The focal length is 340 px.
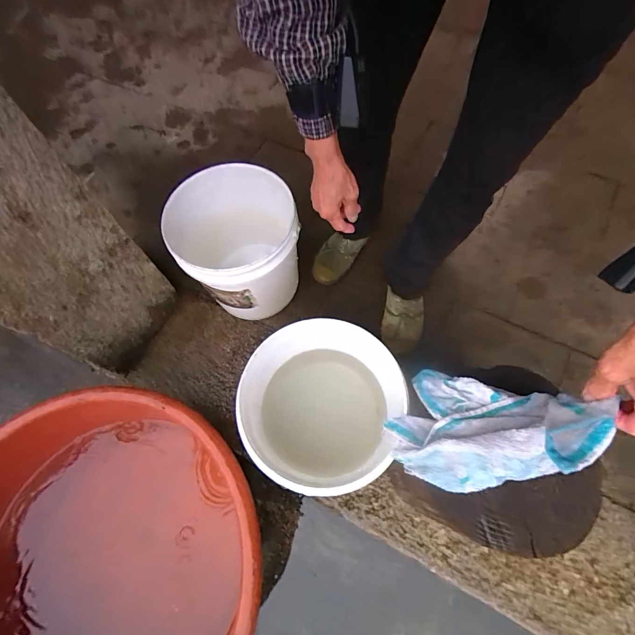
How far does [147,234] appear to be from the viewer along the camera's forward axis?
1084mm

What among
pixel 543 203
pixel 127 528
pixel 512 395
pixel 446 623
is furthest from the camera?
pixel 543 203

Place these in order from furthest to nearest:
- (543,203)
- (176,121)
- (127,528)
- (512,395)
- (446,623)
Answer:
(176,121)
(543,203)
(127,528)
(446,623)
(512,395)

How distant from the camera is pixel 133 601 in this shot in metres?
0.723

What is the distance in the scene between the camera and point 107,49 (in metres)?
1.403

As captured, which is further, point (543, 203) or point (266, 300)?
point (543, 203)

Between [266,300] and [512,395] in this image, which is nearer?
[512,395]

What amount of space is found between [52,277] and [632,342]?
0.761 meters

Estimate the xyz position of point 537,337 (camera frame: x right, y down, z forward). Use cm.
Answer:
(55.5, 5.1, 86.1)

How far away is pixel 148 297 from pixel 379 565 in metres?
0.779

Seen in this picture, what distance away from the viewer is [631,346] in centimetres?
31.7

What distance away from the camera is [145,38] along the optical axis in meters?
1.413

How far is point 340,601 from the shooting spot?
720 millimetres

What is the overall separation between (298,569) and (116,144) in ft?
4.447

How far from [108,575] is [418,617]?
0.647 m

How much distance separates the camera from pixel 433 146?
1188 millimetres

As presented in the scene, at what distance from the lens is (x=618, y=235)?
100.2 cm

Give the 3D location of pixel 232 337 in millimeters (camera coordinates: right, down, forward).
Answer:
(-214, 50, 857)

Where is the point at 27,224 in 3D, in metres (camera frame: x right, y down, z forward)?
(-0.413, -0.133, 0.486)

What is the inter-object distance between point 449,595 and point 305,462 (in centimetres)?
41.8

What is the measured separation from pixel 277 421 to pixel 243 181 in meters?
0.508

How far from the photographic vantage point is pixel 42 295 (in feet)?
1.806

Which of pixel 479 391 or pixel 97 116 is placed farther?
pixel 97 116
